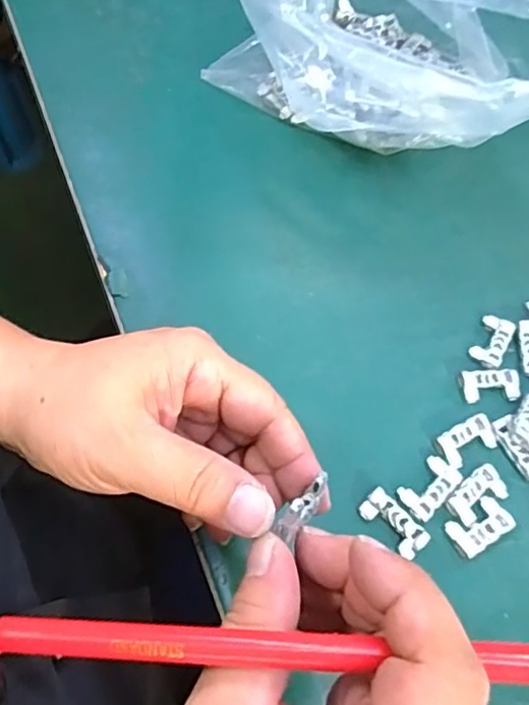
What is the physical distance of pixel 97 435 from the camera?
0.627ft

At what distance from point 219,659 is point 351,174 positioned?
28.8 cm

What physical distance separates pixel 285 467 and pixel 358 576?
0.054 m

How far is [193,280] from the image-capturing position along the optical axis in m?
0.319

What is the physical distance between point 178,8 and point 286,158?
160 millimetres

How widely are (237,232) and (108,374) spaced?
161 millimetres

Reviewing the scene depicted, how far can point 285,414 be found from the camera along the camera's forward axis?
219 millimetres

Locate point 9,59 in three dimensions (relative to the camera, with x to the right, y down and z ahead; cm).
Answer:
(-48.7, -56.1, 100.8)

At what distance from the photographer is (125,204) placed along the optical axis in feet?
1.087

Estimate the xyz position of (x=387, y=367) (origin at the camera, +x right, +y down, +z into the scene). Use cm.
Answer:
(6.3, 0.6, 32.2)

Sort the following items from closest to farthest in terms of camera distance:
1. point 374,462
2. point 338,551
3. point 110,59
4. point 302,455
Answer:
point 338,551 < point 302,455 < point 374,462 < point 110,59

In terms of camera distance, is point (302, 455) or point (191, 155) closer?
point (302, 455)

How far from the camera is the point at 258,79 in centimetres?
37.4

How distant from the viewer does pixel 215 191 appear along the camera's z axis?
345 mm

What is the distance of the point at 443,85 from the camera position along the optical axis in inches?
11.77

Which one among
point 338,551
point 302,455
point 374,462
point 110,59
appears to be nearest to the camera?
point 338,551

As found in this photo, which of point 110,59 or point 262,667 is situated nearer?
point 262,667

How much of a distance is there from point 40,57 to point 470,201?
0.304m

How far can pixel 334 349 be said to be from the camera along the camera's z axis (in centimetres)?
32.0

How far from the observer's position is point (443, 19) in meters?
0.343

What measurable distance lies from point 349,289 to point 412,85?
113 millimetres

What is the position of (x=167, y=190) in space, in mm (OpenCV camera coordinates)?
(-59, -98, 339)

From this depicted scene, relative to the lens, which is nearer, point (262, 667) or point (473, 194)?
point (262, 667)
